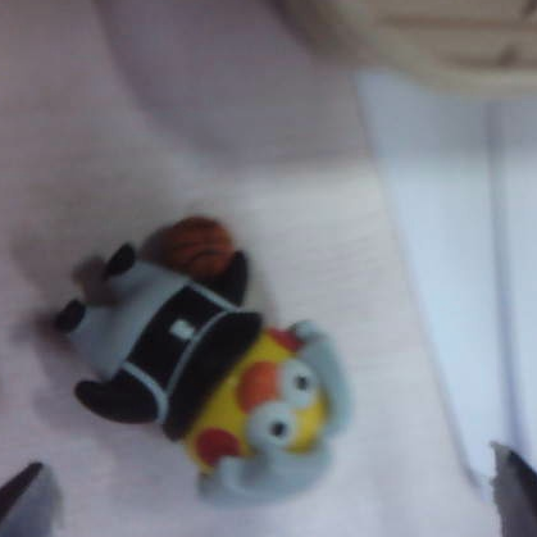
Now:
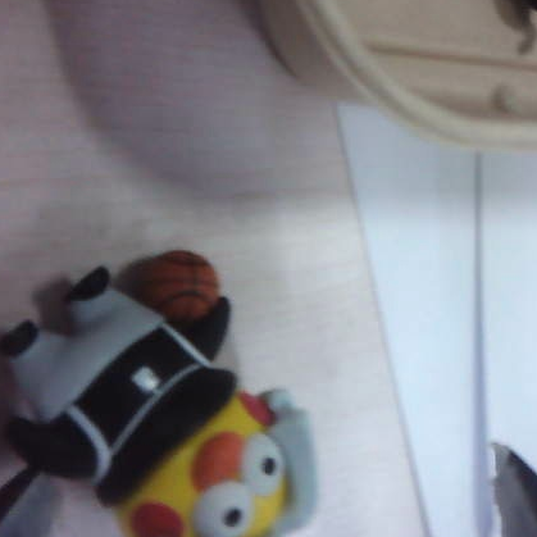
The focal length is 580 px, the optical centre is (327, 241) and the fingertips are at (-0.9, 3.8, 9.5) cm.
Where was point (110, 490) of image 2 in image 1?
[174, 426]
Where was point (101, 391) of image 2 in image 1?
[147, 346]
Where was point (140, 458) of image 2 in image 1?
[191, 395]
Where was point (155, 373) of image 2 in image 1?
[190, 323]
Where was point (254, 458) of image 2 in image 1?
[287, 378]
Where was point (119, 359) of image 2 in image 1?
[157, 317]
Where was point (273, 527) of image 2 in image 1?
[316, 433]
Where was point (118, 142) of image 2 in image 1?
[158, 119]
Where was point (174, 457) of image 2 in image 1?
[219, 389]
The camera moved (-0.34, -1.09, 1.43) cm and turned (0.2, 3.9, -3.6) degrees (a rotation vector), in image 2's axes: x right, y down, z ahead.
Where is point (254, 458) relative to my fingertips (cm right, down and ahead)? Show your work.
In image 1: (287, 378)
Lens distortion: small
Without the rotation = (287, 378) rotated by (-0.2, -3.9, 3.6) degrees = (238, 377)
Shift in y = 377 - 458 = -81 px
Pixels from centre = 377 - 241 = 136 px
Depth = (focal length × move down - pixels from centre × move ahead) / shift = (580 × (-1.09) - 136 × 1.43) / (-81) = (-632.2 - 194.48) / (-81) = -826.68 / (-81) = 10.2 cm
Right of the camera = (x - centre x) × depth / focal length = (254 - 327) × 10.2 / 580 = -1.3 cm
Down from the camera = (y - centre y) × depth / focal length = (458 - 241) × 10.2 / 580 = 3.8 cm
Offset = (right, down, depth) - fingertips = (-1.3, 3.8, 10.2) - (-0.9, 3.8, 9.5) = (-0.4, 0.0, 0.7) cm
Is that point where the fingertips would close? maybe
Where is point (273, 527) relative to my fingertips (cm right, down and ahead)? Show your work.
In image 1: (316, 433)
Lens distortion: small
Without the rotation = (316, 433) rotated by (-0.2, -3.9, 3.6) degrees = (264, 434)
Shift in y = 434 - 527 = -93 px
Pixels from centre = 434 - 241 = 193 px
Depth = (focal length × move down - pixels from centre × move ahead) / shift = (580 × (-1.09) - 193 × 1.43) / (-93) = (-632.2 - 275.99) / (-93) = -908.19 / (-93) = 9.8 cm
Right of the camera = (x - centre x) × depth / focal length = (273 - 327) × 9.8 / 580 = -0.9 cm
Down from the camera = (y - centre y) × depth / focal length = (527 - 241) × 9.8 / 580 = 4.8 cm
Offset = (right, down, depth) - fingertips = (-0.9, 4.8, 9.8) - (-0.9, 3.8, 9.5) = (0.0, 1.0, 0.3) cm
Is that point where the fingertips would close? yes
